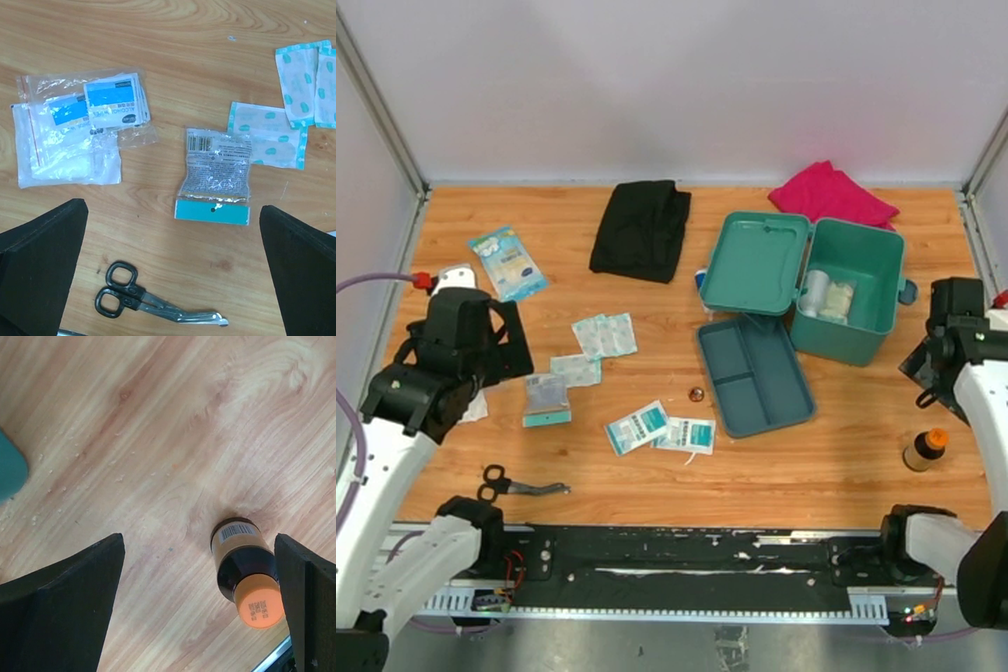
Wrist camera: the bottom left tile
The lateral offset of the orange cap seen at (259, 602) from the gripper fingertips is 3.4 centimeters right.
